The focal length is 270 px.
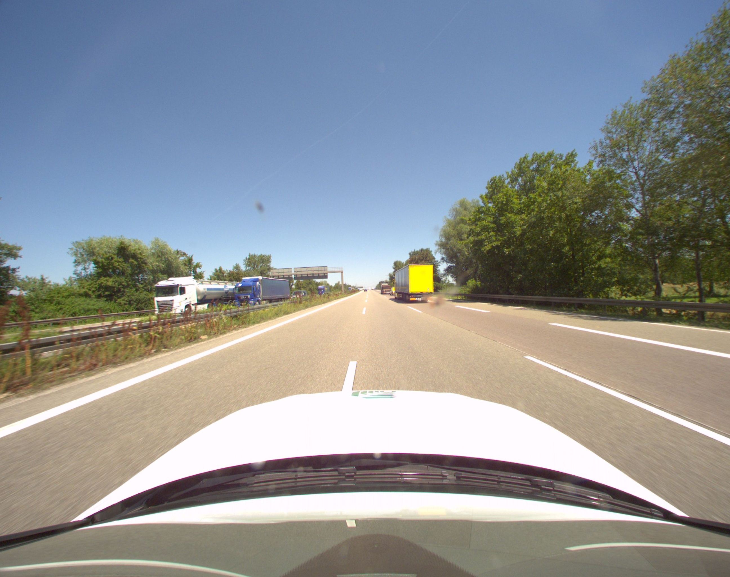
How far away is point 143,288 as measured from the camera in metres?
35.5

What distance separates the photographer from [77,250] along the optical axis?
32464 mm

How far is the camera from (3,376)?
4.54m

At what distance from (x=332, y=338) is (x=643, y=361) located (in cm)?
733

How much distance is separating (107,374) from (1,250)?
32607mm

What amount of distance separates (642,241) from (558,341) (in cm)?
1269

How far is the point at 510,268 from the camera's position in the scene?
25885 millimetres

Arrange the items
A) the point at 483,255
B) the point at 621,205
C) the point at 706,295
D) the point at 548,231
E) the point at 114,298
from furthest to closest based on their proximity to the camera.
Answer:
the point at 114,298 → the point at 483,255 → the point at 548,231 → the point at 621,205 → the point at 706,295

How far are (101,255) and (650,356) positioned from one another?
45232 millimetres

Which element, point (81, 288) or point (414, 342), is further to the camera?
point (81, 288)

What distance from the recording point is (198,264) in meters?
47.4

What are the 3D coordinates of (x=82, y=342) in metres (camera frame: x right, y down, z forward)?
(-6.11, 1.17, 5.80)

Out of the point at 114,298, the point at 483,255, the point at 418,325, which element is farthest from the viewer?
the point at 114,298

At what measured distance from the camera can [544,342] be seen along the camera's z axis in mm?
7306

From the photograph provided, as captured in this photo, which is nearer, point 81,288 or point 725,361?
point 725,361

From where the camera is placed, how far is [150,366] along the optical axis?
5.98 metres

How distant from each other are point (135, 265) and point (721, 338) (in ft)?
160

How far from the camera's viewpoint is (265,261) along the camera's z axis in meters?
79.1

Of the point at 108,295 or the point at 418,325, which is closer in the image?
the point at 418,325

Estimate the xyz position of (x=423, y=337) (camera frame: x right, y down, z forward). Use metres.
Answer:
(1.67, 1.57, 8.56)

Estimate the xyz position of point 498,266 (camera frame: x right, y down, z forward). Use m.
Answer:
(13.02, -2.03, 27.65)

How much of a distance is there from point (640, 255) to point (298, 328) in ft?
67.7

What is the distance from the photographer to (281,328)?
1164 cm
